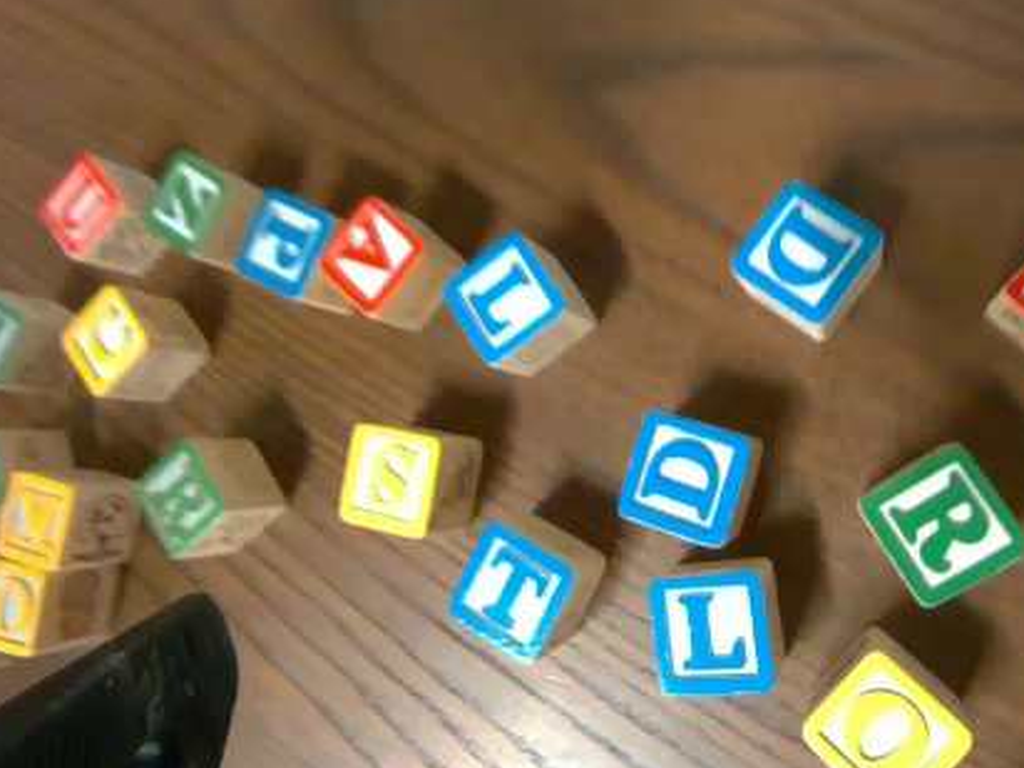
Prompt: Could a parallel gripper set to 2 inches close around the yellow-faced wooden cube at 408,493?
Response: Yes

Prompt: Between the yellow block at 105,336 and the yellow-faced wooden cube at 408,493, what's closest to the camera? Answer in a sentence.
Response: I'd say the yellow-faced wooden cube.

Prompt: How distant is the yellow block at 105,336 from the yellow-faced wooden cube at 408,493 in inches? No need to be exact. Tell me briefly.
Response: About 5 inches.

